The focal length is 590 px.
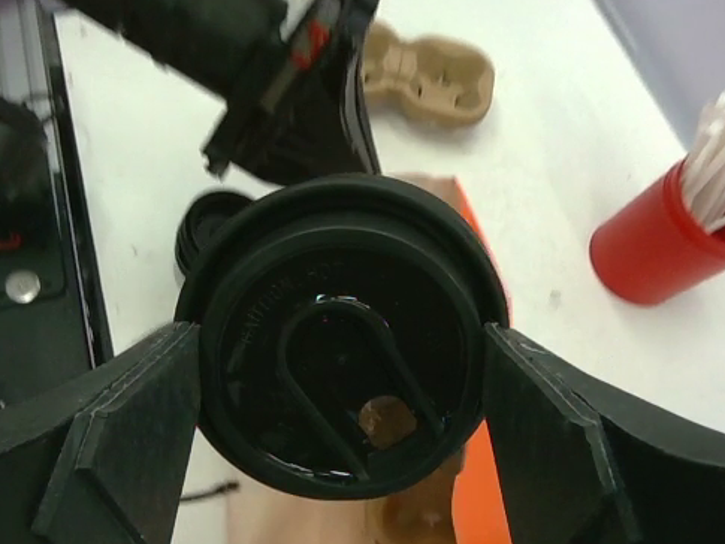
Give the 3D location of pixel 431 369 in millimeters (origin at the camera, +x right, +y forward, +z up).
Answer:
(16, 143, -23)

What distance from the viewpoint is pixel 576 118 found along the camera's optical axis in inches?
28.70

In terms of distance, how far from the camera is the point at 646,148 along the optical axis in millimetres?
730

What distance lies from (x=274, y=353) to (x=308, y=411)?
0.016 meters

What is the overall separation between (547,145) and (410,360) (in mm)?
624

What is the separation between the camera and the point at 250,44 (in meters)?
0.242

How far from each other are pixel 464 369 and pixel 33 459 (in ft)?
0.315

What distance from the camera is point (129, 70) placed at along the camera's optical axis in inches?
25.36

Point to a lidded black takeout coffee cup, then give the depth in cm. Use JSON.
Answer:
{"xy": [317, 289], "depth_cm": 13.8}

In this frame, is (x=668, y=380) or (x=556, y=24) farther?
(x=556, y=24)

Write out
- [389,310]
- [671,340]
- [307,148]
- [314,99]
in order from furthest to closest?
1. [671,340]
2. [307,148]
3. [314,99]
4. [389,310]

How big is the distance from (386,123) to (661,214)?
1.000 feet

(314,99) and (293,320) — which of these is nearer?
(293,320)

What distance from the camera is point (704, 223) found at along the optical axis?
57.7 centimetres

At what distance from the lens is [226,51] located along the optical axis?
243mm

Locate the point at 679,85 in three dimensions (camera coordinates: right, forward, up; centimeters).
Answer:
(41.0, 75.8, 24.1)

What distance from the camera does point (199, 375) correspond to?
0.470 ft

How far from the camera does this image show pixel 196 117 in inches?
25.08
